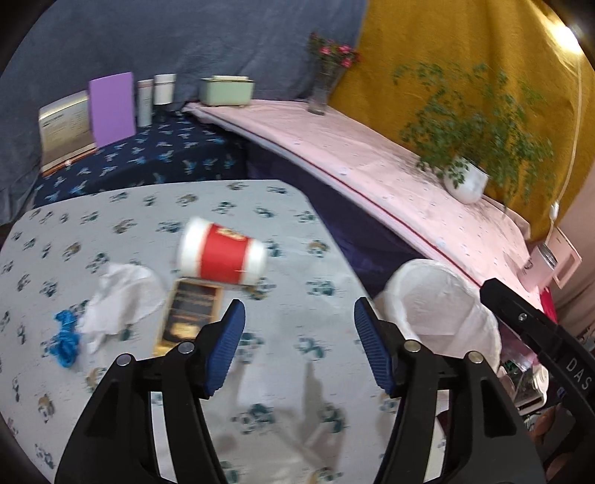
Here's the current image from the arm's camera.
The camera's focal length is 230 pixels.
[INFO] the cup located at (222, 256) depth estimate: 22 centimetres
[INFO] 3D dist pixel (358, 425) to the dark booklet located at (189, 317): 20 centimetres
[INFO] range to the tissue: 18 centimetres
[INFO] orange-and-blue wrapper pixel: not in view
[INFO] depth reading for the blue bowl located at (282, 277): not in frame
[INFO] pixel (322, 98) compared to pixel (283, 172), nearer: pixel (283, 172)
[INFO] viewer distance to pixel (186, 343): 7 centimetres
